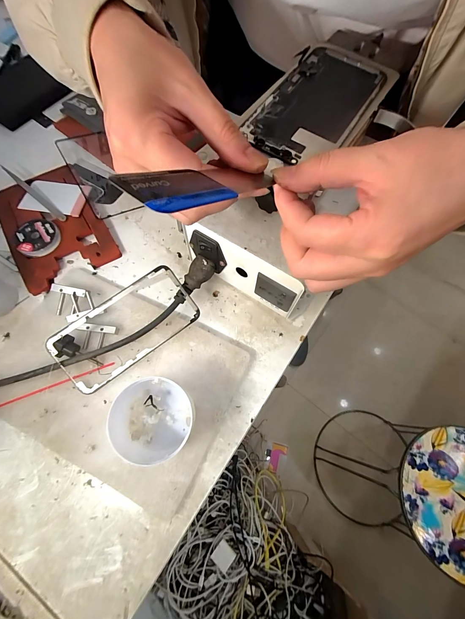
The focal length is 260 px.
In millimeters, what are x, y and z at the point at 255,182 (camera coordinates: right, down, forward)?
(15, -83, 171)

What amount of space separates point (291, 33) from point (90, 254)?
1.103ft

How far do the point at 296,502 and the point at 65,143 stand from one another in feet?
3.094

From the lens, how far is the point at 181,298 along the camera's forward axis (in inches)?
10.96

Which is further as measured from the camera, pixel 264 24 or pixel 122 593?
pixel 264 24

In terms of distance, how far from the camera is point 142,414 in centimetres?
23.4

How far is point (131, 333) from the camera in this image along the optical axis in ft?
0.921

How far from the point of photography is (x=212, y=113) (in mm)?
158

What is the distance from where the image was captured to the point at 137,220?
0.348m

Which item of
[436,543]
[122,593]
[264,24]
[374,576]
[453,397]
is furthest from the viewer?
[453,397]

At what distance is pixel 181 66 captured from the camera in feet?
0.496

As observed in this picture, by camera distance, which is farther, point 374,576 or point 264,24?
point 374,576

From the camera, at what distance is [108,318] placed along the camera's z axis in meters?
0.286

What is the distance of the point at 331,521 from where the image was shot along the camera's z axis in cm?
82.4

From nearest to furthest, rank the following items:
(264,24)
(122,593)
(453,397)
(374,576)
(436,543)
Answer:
(122,593) → (264,24) → (436,543) → (374,576) → (453,397)

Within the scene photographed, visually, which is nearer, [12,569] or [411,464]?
[12,569]

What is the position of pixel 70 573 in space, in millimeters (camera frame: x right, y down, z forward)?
(-133, 217, 210)

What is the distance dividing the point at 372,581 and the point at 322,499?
240 mm

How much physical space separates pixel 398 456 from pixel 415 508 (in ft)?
1.644

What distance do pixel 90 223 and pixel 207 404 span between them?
0.263 meters

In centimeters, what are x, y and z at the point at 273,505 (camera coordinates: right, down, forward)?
(10.9, 52.7, 68.6)

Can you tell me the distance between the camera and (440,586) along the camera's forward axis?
0.766 metres
